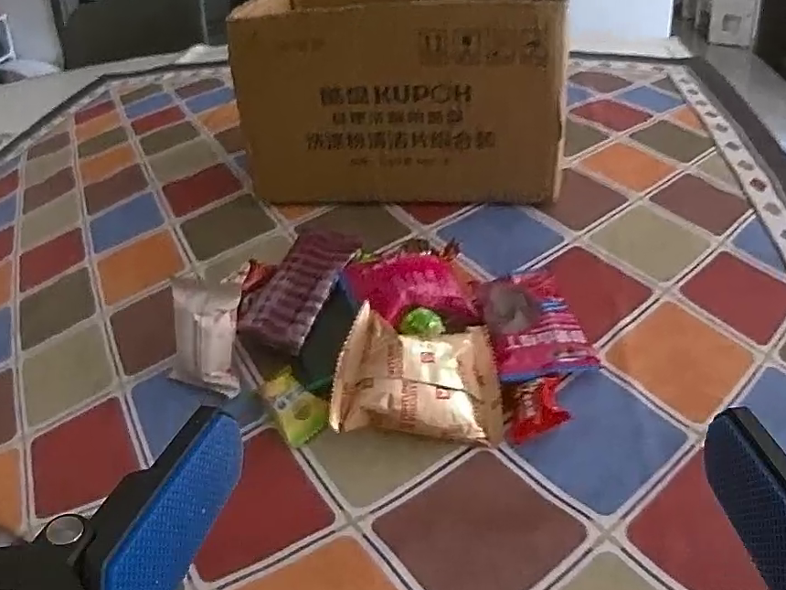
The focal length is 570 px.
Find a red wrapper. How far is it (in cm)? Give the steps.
Location: (536, 405)
Endpoints: (504, 415), (561, 406)
Span in the image = sqrt((561 - 504)**2 + (415 - 406)**2) = 58 px
Physical span ~ 2.7 cm
Depth = focal length * physical span / span in the image = 570 * 2.7 / 58 = 26.5 cm
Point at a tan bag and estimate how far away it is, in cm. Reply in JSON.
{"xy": [419, 379], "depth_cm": 24.4}
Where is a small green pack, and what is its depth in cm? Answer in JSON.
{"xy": [294, 405], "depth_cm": 25.3}
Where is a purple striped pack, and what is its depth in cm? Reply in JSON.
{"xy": [294, 288], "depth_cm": 31.0}
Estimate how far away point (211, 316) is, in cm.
26.3
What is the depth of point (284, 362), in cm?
29.2
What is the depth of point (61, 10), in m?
1.541
